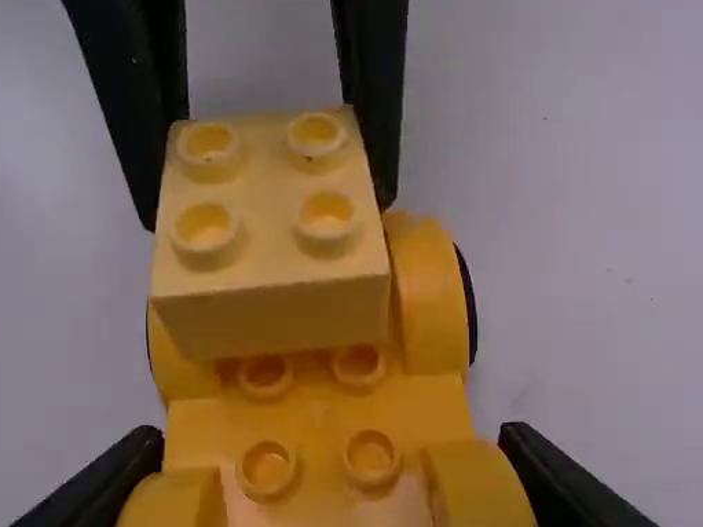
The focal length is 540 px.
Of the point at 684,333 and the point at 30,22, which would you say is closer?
the point at 684,333

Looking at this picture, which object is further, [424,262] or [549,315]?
[549,315]

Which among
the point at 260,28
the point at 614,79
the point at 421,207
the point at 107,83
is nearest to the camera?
the point at 107,83

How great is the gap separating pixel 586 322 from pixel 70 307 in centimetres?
12.4

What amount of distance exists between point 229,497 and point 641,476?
7.5 centimetres

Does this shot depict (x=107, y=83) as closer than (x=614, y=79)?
Yes

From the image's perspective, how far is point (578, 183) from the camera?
150 mm

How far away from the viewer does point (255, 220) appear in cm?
7.6

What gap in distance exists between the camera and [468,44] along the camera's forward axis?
0.199 m

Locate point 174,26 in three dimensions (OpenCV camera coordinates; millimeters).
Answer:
(-38, -51, 113)

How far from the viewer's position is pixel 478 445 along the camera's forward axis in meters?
0.083

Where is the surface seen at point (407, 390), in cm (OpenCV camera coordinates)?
(1.0, 2.2, 9.3)

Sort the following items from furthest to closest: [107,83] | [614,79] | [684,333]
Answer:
[614,79], [684,333], [107,83]

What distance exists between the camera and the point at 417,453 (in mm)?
86

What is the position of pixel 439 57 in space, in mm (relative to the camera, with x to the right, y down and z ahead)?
(32, -75, 195)

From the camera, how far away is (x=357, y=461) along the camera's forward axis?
8.6 cm

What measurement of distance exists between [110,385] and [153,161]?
6.1cm

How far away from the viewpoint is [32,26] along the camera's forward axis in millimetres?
233

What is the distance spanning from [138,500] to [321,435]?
0.095 feet

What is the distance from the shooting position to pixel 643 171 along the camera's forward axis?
0.497ft

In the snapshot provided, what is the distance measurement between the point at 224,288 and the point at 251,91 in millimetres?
137

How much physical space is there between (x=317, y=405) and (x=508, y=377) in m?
0.045

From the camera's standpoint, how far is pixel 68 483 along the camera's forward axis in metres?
0.070
